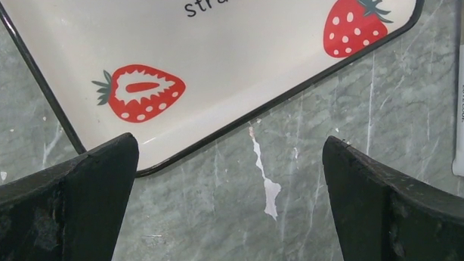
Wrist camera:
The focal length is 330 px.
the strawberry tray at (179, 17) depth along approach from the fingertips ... 145 mm.
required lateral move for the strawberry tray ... Left.
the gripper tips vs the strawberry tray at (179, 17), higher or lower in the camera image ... Lower.
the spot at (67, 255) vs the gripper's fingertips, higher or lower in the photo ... Lower.
